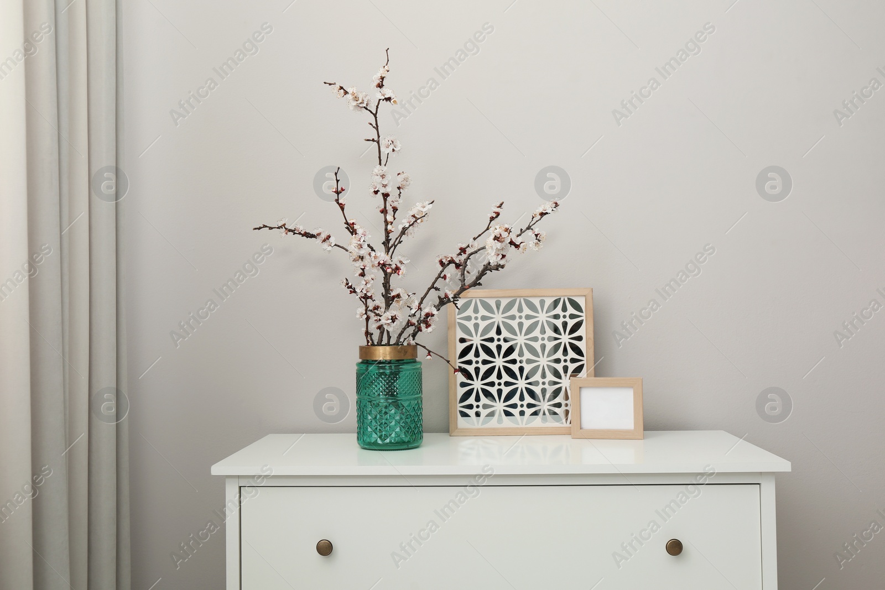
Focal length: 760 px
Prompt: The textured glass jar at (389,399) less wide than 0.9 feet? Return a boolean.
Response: true

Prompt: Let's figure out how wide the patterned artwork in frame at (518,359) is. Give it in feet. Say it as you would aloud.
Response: one foot

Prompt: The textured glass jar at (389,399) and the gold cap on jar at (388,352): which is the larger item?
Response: the textured glass jar

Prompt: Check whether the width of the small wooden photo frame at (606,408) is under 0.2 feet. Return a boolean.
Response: false

